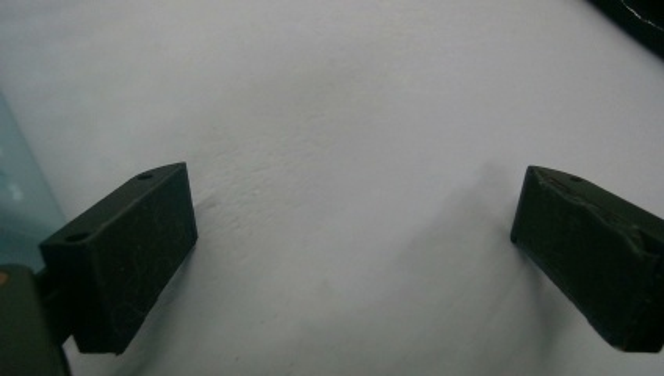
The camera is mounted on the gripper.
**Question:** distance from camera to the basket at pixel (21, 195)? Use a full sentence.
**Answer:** The basket at pixel (21, 195) sits 83mm from the camera.

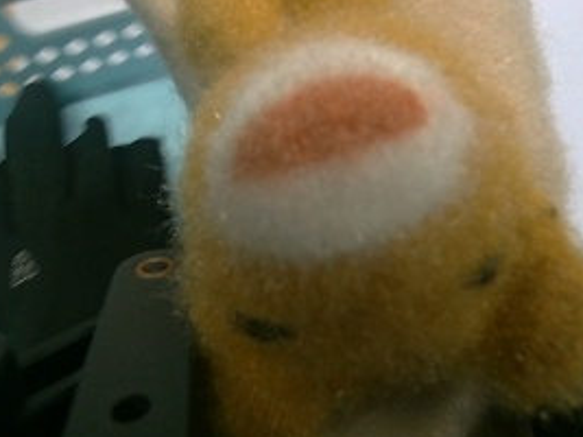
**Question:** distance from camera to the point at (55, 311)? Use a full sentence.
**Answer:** The point at (55, 311) sits 203mm from the camera.

